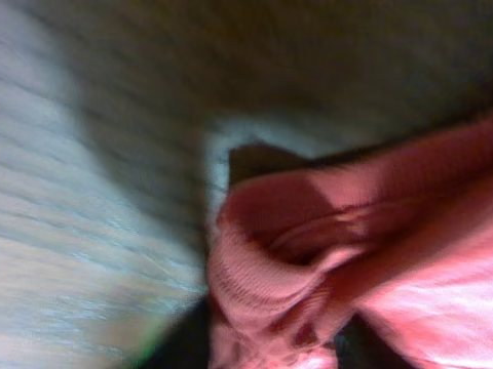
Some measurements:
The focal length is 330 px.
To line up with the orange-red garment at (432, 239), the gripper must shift right.
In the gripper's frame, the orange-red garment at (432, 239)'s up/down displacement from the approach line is 1.2 inches up.
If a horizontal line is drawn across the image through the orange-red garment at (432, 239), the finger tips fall below it.
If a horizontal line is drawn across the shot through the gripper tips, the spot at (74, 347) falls below it.
